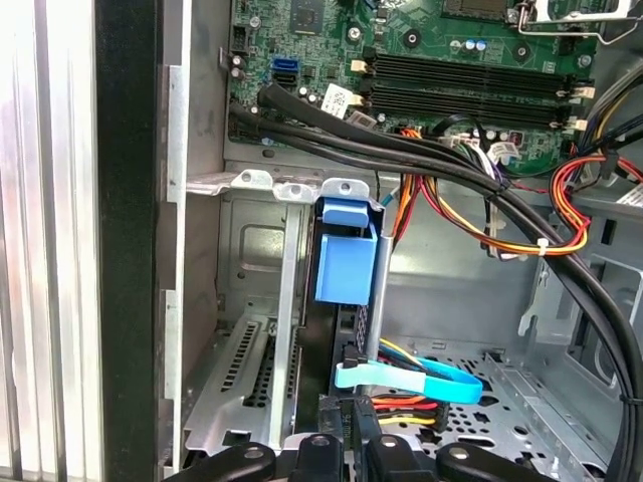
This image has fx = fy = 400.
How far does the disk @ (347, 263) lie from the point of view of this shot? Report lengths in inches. Approximately 6.0 inches.
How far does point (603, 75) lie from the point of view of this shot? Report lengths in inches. Approximately 10.9 inches.
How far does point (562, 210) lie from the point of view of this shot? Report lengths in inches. Approximately 9.6 inches.
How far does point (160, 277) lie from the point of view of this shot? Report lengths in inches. Approximately 5.5 inches.
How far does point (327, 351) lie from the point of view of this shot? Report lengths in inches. Approximately 6.5 inches.
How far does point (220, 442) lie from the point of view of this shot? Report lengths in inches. Approximately 7.0 inches.
